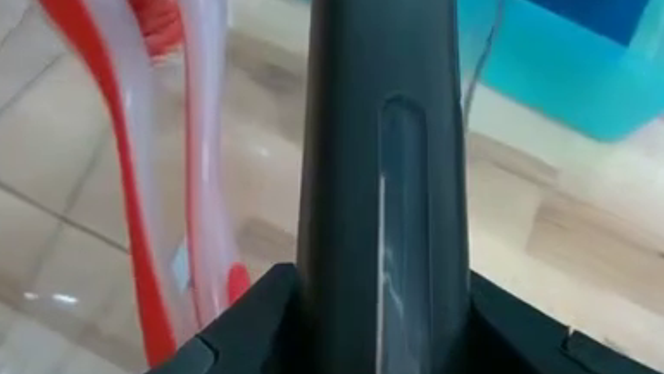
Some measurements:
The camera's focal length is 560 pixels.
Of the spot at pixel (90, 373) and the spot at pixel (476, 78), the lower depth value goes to the spot at pixel (90, 373).
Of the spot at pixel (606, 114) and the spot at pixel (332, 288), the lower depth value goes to the spot at pixel (332, 288).
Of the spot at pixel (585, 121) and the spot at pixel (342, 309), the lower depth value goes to the spot at pixel (342, 309).
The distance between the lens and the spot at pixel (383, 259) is 8.2 centimetres.
